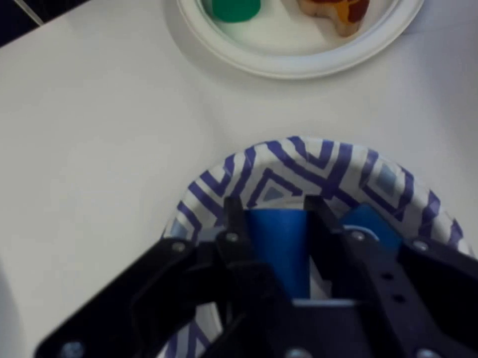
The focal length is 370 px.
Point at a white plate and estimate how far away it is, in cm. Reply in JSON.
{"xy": [285, 45], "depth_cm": 23.3}
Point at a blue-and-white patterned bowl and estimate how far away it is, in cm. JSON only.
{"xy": [285, 169], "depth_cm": 19.1}
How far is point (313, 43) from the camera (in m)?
0.231
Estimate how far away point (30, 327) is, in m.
0.224
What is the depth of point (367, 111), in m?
0.219
